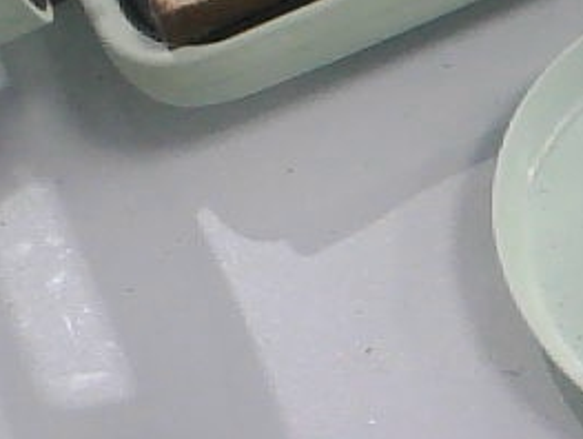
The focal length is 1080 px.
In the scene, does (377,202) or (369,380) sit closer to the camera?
(369,380)

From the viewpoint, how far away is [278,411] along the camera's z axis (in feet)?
1.15

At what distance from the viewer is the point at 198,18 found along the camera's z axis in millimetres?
348

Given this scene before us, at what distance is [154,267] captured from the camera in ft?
1.27

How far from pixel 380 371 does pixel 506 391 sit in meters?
0.04

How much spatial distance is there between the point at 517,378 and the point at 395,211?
2.97 inches

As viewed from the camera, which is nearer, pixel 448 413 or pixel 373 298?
pixel 448 413

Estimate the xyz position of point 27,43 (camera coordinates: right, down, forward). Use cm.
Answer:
(-10.0, -6.7, 44.8)

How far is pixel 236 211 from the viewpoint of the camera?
0.39 m

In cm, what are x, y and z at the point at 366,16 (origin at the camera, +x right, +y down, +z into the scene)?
(2.6, -6.8, 37.1)

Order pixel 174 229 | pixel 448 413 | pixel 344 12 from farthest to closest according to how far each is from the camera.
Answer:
pixel 174 229 → pixel 344 12 → pixel 448 413

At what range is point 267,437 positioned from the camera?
347 millimetres

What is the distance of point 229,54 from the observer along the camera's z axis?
14.10 inches

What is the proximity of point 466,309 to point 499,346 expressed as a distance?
1.8 cm

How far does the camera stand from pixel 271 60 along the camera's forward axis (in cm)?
36.9

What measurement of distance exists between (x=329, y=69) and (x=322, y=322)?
105 mm

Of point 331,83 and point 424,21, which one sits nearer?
point 424,21

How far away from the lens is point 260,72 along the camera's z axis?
37.3 cm

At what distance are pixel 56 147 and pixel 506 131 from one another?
166 mm

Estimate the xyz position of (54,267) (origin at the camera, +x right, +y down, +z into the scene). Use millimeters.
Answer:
(-81, 17, 394)

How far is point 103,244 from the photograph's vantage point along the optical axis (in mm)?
395

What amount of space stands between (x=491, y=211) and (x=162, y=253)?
4.52 inches

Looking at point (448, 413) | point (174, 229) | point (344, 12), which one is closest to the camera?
point (448, 413)
